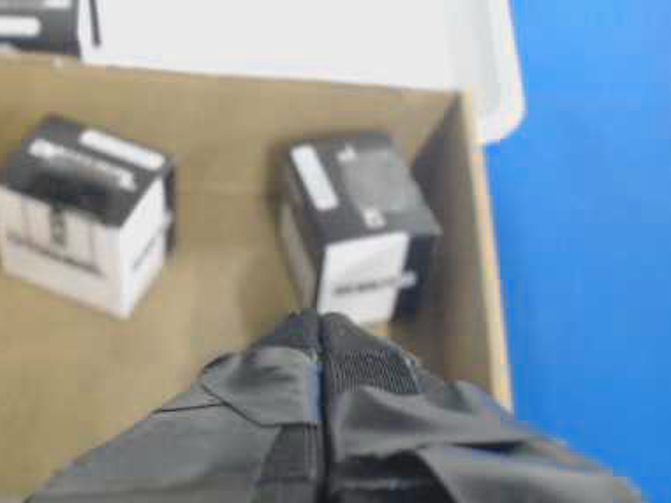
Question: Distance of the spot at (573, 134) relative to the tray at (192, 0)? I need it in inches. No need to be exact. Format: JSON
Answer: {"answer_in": 8}

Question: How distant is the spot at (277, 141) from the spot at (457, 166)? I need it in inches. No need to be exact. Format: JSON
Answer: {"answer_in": 3}

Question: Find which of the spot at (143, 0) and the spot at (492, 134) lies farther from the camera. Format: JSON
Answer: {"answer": "spot at (143, 0)"}

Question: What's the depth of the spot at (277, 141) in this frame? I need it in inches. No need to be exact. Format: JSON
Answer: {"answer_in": 19}

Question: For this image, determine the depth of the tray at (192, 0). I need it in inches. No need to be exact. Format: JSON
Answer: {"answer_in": 23}

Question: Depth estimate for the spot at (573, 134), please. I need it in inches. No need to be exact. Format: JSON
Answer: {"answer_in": 22}

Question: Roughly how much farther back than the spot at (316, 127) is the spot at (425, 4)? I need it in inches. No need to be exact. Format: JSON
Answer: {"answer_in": 5}

